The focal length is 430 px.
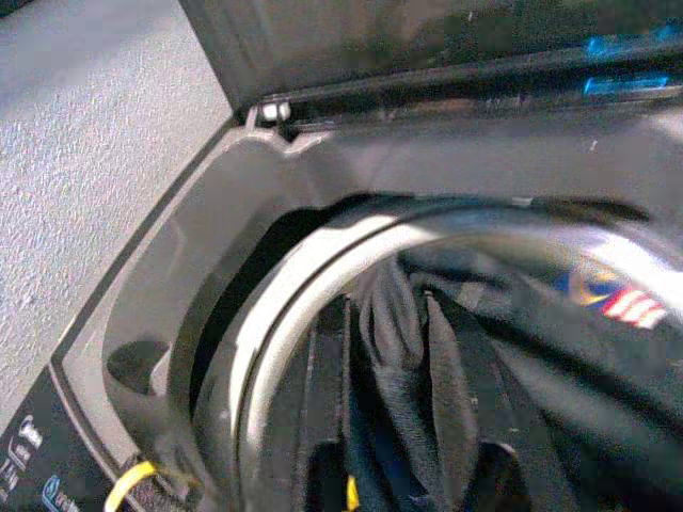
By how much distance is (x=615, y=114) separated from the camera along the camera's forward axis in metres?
0.229

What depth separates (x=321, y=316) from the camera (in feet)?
0.310

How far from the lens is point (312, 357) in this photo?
0.269 feet

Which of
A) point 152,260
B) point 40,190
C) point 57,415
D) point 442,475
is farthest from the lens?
point 40,190

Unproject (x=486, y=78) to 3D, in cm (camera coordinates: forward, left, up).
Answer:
(26.4, -8.9, 10.6)

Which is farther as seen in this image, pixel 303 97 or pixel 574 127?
pixel 303 97

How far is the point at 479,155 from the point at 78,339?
11.93 inches

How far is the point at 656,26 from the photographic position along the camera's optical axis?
22.0cm

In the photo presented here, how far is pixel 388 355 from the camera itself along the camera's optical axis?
95mm

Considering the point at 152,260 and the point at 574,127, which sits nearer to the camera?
the point at 574,127

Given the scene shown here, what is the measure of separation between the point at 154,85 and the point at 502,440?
0.544 meters

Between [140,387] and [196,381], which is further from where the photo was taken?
[196,381]

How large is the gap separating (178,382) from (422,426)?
0.935ft

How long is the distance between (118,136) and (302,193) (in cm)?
23.6

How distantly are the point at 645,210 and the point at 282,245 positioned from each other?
11.89 inches

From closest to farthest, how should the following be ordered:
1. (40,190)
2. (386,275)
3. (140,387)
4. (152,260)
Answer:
1. (386,275)
2. (140,387)
3. (152,260)
4. (40,190)

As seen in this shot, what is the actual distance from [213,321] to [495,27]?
0.320 meters

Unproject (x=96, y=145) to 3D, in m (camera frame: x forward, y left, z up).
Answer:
(0.460, 0.263, 0.112)

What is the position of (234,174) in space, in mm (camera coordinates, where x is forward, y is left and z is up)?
(384, 95, 68)

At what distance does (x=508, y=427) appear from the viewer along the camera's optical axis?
0.222ft

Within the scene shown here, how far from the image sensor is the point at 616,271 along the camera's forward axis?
301 millimetres

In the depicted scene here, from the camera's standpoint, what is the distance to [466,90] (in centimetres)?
27.4

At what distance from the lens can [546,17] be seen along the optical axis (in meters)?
0.246
